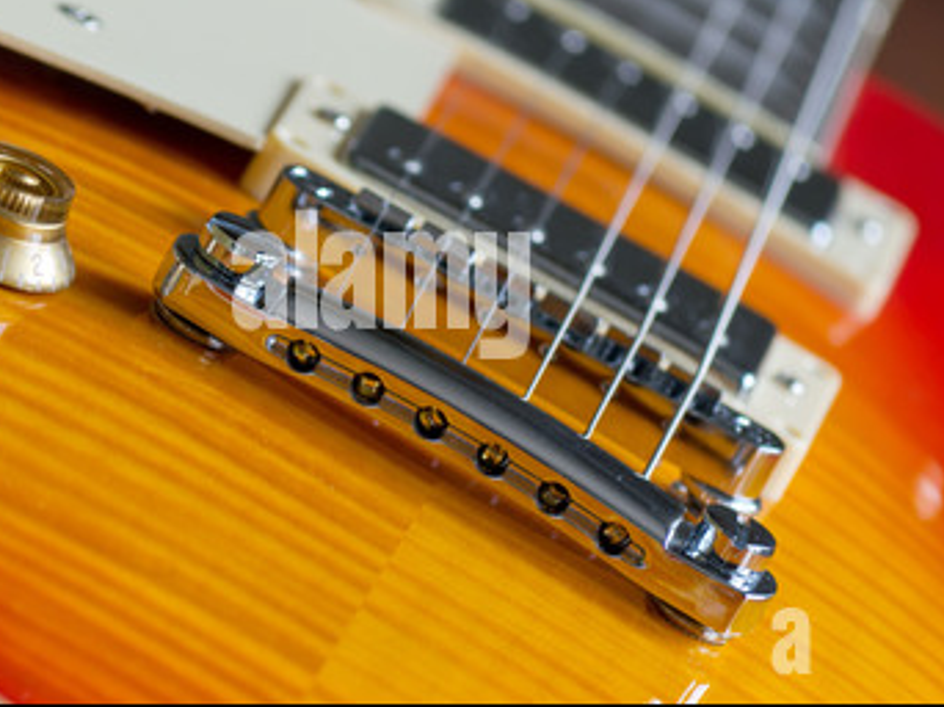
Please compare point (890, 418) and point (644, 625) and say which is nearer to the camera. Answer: point (644, 625)
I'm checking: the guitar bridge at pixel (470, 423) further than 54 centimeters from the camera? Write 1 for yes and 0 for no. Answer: 0
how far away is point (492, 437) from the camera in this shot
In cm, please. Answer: 37.2 centimeters
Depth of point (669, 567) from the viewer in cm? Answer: 37.2 centimeters
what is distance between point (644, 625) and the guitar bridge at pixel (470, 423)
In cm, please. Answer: 4.0 centimeters
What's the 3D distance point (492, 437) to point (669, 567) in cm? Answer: 3.3 centimeters
